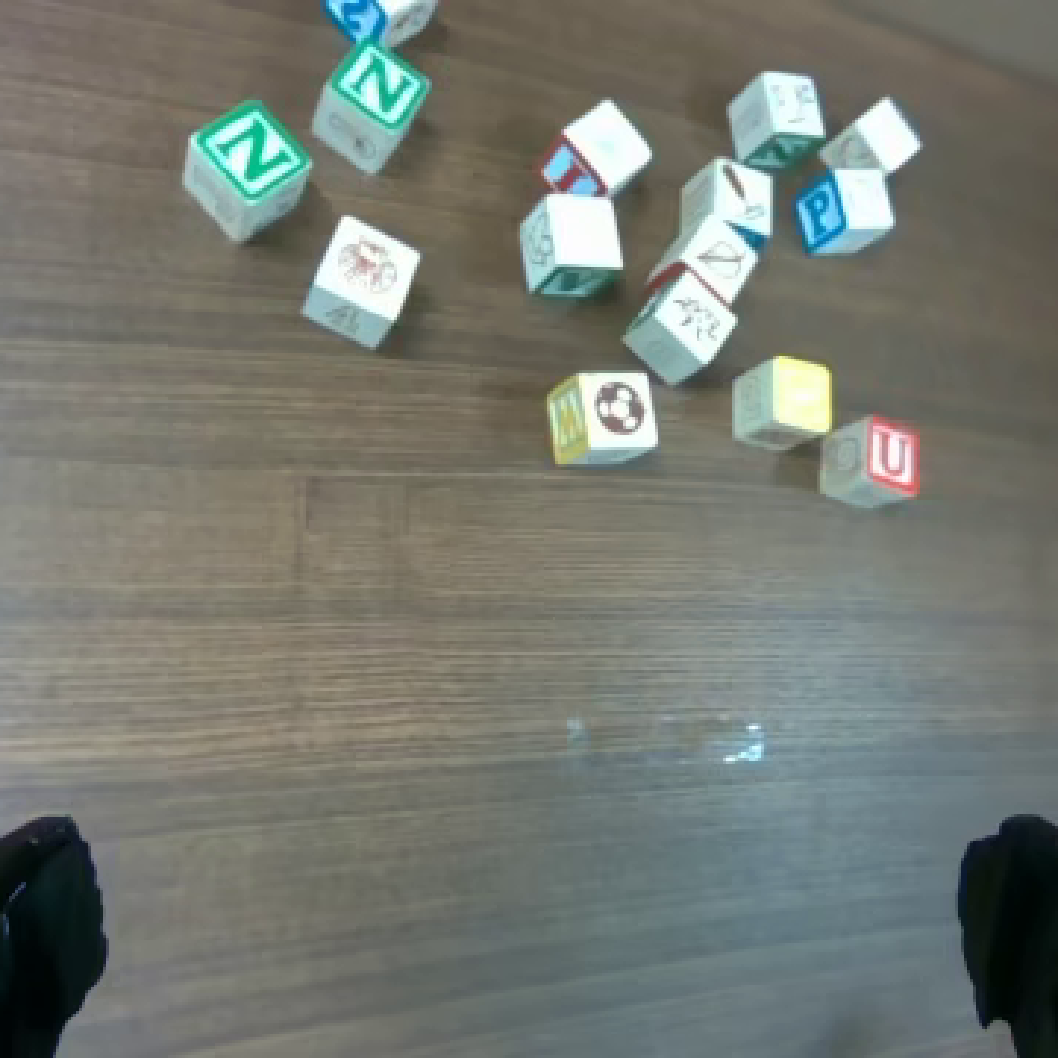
What would you say the width of the green-marked cube is? [inches] Number only.
1.6
What's the distance from my viewpoint to the green-marked cube? [inches] Number only.
14.5
